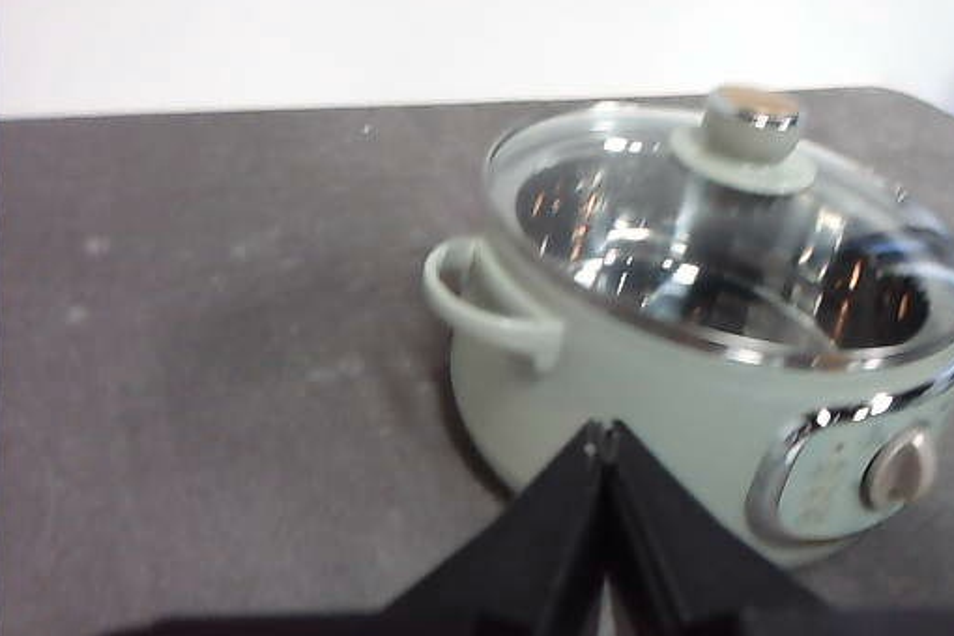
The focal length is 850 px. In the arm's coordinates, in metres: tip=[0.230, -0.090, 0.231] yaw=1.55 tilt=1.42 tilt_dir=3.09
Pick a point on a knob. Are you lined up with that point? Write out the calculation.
Knob: pixel (902, 468)
Where the gripper would land if lowered vertically: below the image
Gap right in the image: about 0.148 m
Gap up in the image: about 0.176 m
Image right, in the arm's axes = (cos(yaw), sin(yaw)) = (cos(1.55), sin(1.55)) = (0.021, 1.000)
Image up, in the arm's axes = (-sin(yaw), cos(yaw)) = (-1.000, 0.021)
Move = gap right * image right + gap up * image up = 0.148 * (0.021, 1.000) + 0.176 * (-1.000, 0.021) = (-0.173, 0.152) m
Target = tip + move = (0.230, -0.090) + (-0.173, 0.152) = (0.057, 0.062) m
Distance to move = sqrt((-0.173)^2 + 0.152^2) = 0.230 m
Lined up (within 0.02 m)? 0.230 >= 0.02, so no
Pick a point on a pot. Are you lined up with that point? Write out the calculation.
Pot: pixel (691, 333)
Where the gripper would land if lowered vertically: below the image
Gap right in the image: about 0.046 m
Gap up in the image: about 0.172 m
Image right, in the arm's axes = (cos(yaw), sin(yaw)) = (cos(1.55), sin(1.55)) = (0.021, 1.000)
Image up, in the arm's axes = (-sin(yaw), cos(yaw)) = (-1.000, 0.021)
Move = gap right * image right + gap up * image up = 0.046 * (0.021, 1.000) + 0.172 * (-1.000, 0.021) = (-0.171, 0.050) m
Target = tip + move = (0.230, -0.090) + (-0.171, 0.050) = (0.059, -0.040) m
Distance to move = sqrt((-0.171)^2 + 0.050^2) = 0.178 m
Lined up (within 0.02 m)? 0.178 >= 0.02, so no
